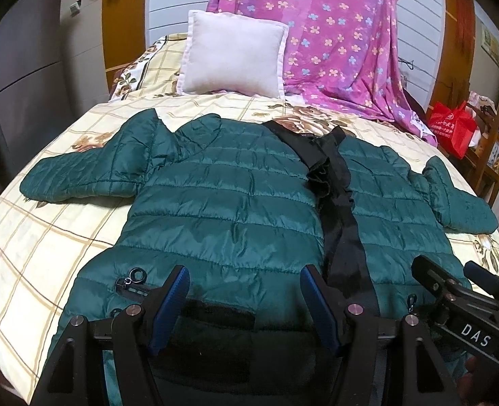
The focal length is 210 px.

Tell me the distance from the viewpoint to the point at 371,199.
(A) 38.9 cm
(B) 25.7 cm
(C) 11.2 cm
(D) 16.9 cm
B
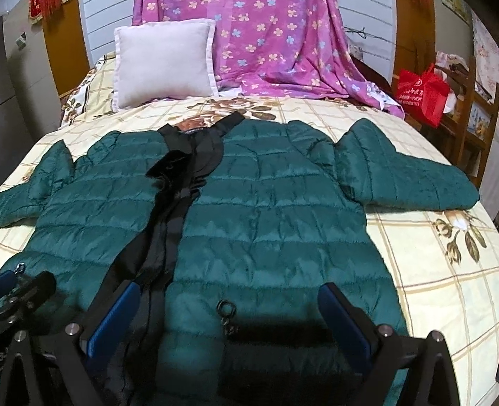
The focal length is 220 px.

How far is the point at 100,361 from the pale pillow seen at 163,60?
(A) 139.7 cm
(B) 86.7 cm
B
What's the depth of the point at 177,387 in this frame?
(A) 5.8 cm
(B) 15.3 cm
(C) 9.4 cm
C
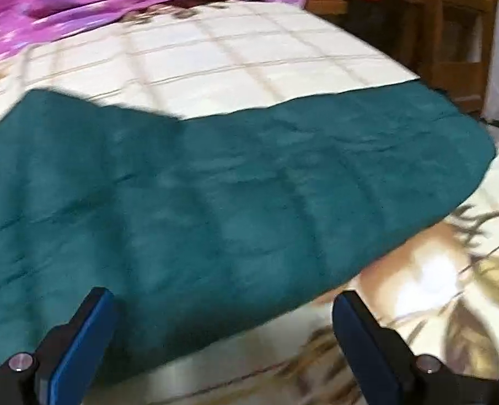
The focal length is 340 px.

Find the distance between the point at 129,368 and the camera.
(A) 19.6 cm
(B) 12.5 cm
B
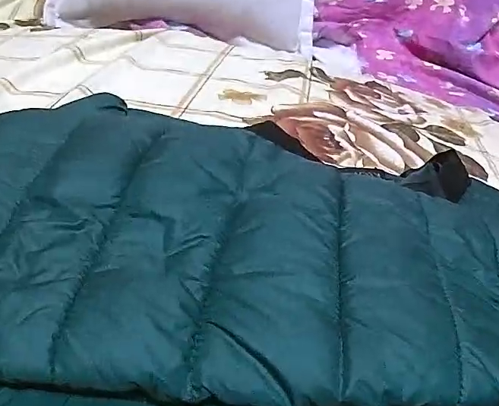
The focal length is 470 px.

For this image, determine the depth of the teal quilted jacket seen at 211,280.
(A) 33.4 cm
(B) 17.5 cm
B
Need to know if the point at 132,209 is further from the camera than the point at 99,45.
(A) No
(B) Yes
A
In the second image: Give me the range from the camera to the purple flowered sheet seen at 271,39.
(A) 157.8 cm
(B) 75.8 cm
B
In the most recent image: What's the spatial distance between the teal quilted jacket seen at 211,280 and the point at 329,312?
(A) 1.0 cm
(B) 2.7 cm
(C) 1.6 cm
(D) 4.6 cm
D
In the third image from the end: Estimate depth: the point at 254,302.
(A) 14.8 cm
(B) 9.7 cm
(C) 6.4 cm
A
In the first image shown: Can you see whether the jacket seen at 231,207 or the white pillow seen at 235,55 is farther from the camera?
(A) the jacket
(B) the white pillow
B
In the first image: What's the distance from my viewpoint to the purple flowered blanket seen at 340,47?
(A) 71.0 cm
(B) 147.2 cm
A
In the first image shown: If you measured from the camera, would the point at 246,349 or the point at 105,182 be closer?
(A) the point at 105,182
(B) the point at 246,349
B
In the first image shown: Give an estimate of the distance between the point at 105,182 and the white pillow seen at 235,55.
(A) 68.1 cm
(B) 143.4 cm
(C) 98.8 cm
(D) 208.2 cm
A
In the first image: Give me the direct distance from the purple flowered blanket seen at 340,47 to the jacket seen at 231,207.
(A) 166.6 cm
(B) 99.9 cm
B
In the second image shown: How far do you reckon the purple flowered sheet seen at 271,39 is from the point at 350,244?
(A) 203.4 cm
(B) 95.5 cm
B
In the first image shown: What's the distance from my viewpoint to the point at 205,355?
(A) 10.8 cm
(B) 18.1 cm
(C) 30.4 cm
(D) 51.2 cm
A
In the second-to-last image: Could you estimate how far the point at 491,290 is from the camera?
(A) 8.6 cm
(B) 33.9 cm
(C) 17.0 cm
C
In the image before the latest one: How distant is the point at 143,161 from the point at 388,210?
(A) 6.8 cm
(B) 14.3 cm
B
